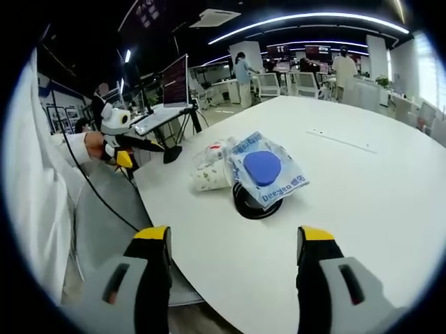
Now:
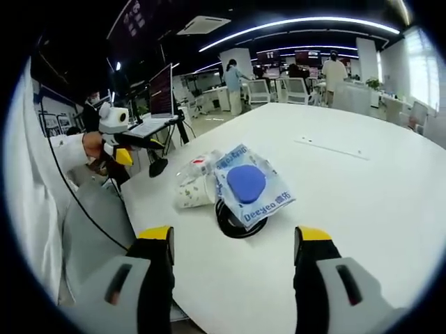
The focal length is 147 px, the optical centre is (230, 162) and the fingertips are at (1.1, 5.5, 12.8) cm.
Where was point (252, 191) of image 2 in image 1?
[268, 174]
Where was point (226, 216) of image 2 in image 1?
[243, 198]
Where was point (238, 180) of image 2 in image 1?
[254, 165]
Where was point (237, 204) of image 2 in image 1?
[254, 186]
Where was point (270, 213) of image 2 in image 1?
[287, 194]
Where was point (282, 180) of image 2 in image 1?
[297, 165]
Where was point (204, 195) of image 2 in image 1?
[222, 178]
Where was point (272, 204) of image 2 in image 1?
[288, 186]
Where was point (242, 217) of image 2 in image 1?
[260, 198]
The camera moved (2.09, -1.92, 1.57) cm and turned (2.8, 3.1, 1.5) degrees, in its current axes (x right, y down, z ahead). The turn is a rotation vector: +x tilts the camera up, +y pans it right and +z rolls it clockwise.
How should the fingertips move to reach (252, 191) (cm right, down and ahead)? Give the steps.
Same point in image 1: (268, 174)
Lens distortion: small
Without the rotation = (268, 174) rotated by (-2.8, -3.1, -1.5) degrees = (260, 180)
Disparity in y = 180 − 191 = -11 px
Pixels from centre = 180 − 162 = 18 px
Depth = (focal length × move down − pixels from centre × move ahead) ÷ disparity = (147 × (-1.92) − 18 × 1.57) ÷ (-11) = (-282.24 − 28.26) ÷ (-11) = -310.5 ÷ (-11) = 28.2 cm
Right of the camera = (x − centre x) × depth ÷ focal length = (252 − 230) × 28.2 ÷ 147 = 4.2 cm
Down from the camera = (y − centre y) × depth ÷ focal length = (191 − 162) × 28.2 ÷ 147 = 5.6 cm
Offset = (right, down, depth) − fingertips = (4.2, 5.6, 28.2) − (1.1, 5.5, 12.8) = (3.1, 0.1, 15.4) cm
Between the fingers? no
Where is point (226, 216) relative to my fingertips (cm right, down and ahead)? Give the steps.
Same point in image 1: (243, 198)
Lens distortion: too large to triangulate
Depth ≈ 28.4 cm
Right of the camera ≈ -0.7 cm
Down from the camera ≈ 10.9 cm
Offset = (right, down, depth) − fingertips = (-0.7, 10.9, 28.4) − (1.1, 5.5, 12.8) = (-1.8, 5.4, 15.6) cm
Between the fingers? no
